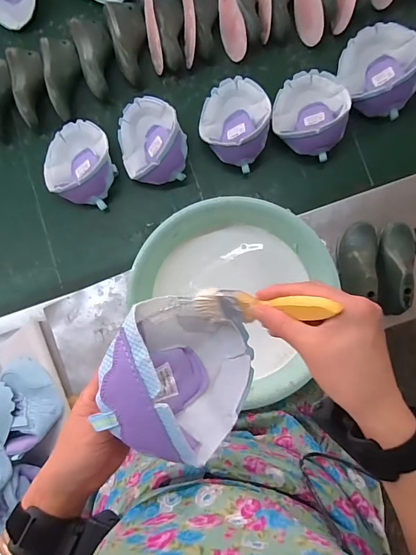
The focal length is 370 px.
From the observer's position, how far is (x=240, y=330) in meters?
0.400

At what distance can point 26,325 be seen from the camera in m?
0.666

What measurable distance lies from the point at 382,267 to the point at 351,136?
0.257m

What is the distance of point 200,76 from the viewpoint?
0.740m

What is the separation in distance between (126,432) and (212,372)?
0.109 meters

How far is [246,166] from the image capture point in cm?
68.7

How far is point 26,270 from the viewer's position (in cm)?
71.3

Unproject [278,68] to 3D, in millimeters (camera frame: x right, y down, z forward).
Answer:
(134, -395, 723)

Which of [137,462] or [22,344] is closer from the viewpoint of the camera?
[137,462]

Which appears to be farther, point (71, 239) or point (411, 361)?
point (411, 361)

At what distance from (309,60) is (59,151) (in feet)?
1.665

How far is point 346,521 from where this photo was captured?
371 mm

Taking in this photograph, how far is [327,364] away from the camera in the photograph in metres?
0.286

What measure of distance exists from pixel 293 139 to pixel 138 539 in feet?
2.046

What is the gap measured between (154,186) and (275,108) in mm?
267

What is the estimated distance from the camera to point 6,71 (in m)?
0.728

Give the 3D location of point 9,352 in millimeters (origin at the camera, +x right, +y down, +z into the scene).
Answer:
(-358, 137, 660)

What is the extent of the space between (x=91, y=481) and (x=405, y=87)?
29.46 inches

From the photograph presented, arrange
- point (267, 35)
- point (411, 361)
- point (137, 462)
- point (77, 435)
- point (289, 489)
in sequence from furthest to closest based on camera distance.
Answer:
1. point (411, 361)
2. point (267, 35)
3. point (137, 462)
4. point (289, 489)
5. point (77, 435)

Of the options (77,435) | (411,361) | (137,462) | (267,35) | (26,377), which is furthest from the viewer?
(411,361)

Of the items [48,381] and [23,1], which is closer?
[48,381]

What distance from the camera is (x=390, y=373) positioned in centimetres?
27.9

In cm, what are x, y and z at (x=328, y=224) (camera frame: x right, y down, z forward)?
(22.2, -9.5, 69.0)
